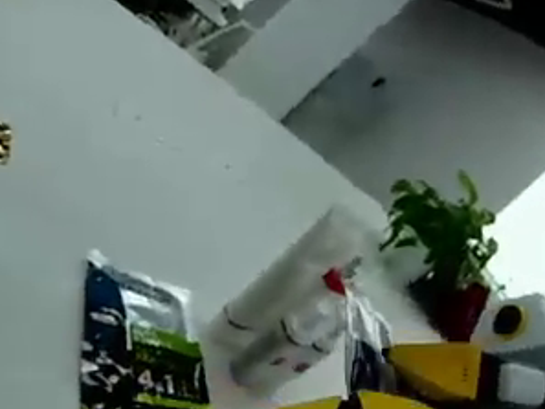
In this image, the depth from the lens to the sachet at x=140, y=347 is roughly 0.30 meters.
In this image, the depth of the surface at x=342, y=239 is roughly 0.33 meters.
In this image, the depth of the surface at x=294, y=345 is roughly 0.32 meters.
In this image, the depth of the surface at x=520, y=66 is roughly 2.56 meters.
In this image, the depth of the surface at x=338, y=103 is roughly 3.70 meters.
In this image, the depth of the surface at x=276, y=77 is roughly 3.03 meters.
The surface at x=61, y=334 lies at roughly 0.25 meters from the camera.
